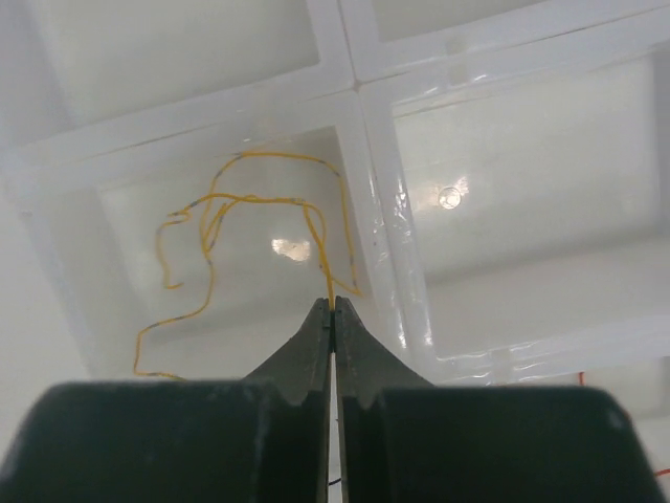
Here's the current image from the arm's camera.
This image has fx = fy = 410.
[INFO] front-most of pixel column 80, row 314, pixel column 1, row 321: Pixel column 80, row 314.
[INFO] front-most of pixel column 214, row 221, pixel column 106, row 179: Pixel column 106, row 179.
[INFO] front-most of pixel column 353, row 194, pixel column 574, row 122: Pixel column 353, row 194.
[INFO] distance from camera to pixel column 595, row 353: 0.17 m.
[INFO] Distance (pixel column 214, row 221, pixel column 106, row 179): 0.07 m.
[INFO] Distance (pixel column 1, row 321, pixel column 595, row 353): 0.34 m.
